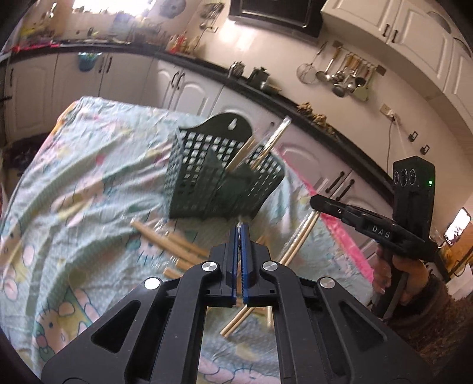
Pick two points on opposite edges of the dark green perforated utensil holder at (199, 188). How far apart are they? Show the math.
Actual span ≈ 17.6 cm
Opposite edges: (222, 113), (225, 217)
Span in the image = √((225 - 222)² + (217 - 113)²) = 104 px
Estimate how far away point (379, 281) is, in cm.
16.0
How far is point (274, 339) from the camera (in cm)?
17.6
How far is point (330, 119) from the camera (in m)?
1.113
